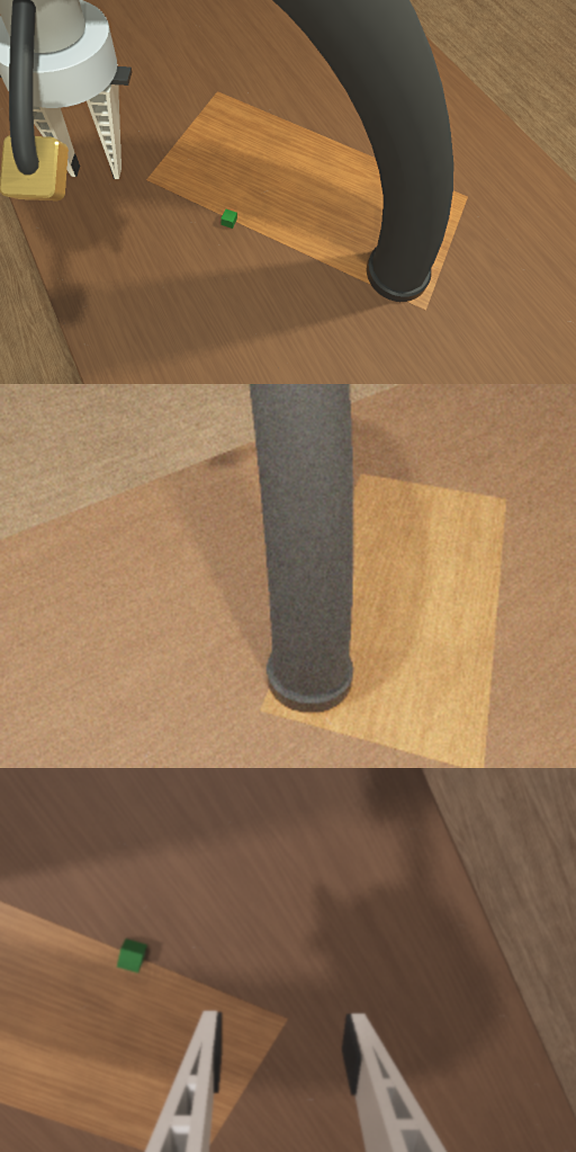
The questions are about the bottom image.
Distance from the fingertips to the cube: 0.311m.
